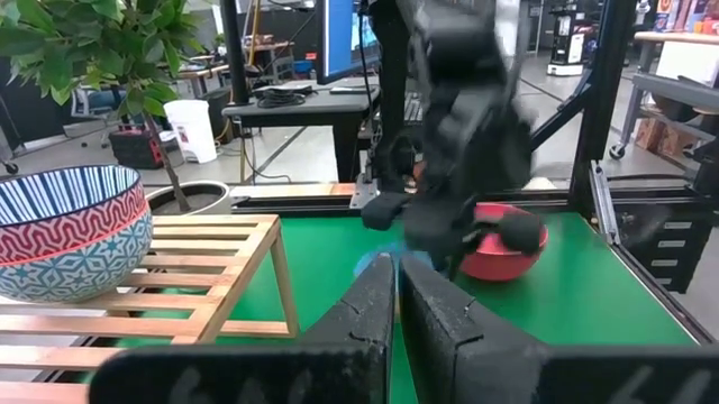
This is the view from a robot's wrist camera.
Do you think pixel (103, 180) or pixel (162, 60) is closer to the camera?

Pixel (103, 180).

Do you think pixel (299, 99) or pixel (96, 178) is closer to the camera?

Pixel (96, 178).

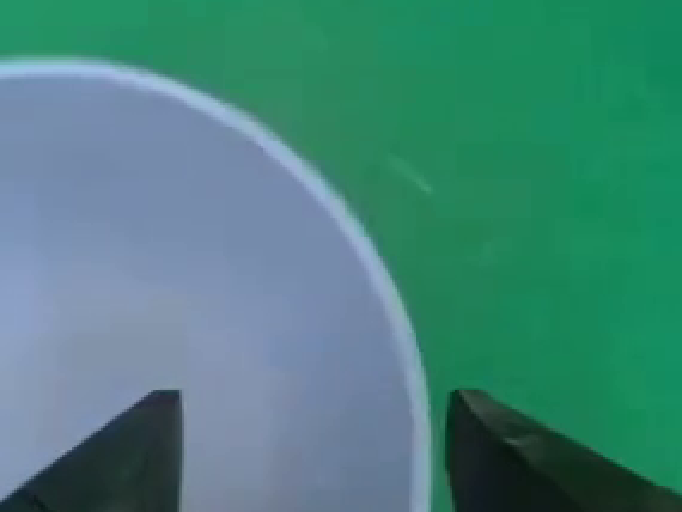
Do you think pixel (415, 171) or pixel (307, 197) is closer to the camera?

Pixel (307, 197).

Do you think pixel (128, 422) or pixel (116, 132) is closer to the camera?

Pixel (128, 422).

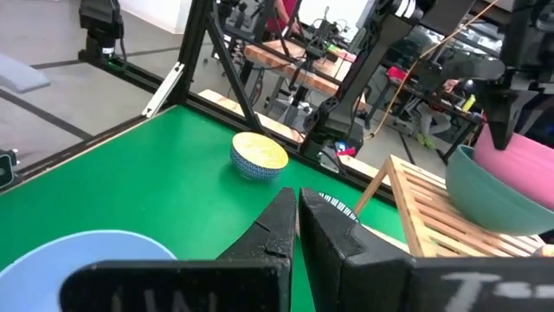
Do you think pixel (347, 123) or pixel (80, 118) is closer to the camera?

Pixel (347, 123).

Do you think pixel (331, 177) or pixel (190, 207) is closer to the camera?

Pixel (190, 207).

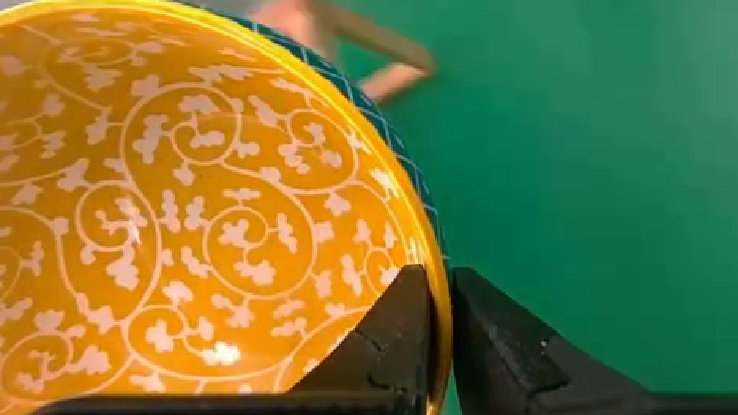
Do you think pixel (297, 37) or pixel (87, 153) is closer to the camera?

Pixel (87, 153).

Do you think pixel (120, 52) or pixel (145, 294) is closer to the camera?

Pixel (120, 52).

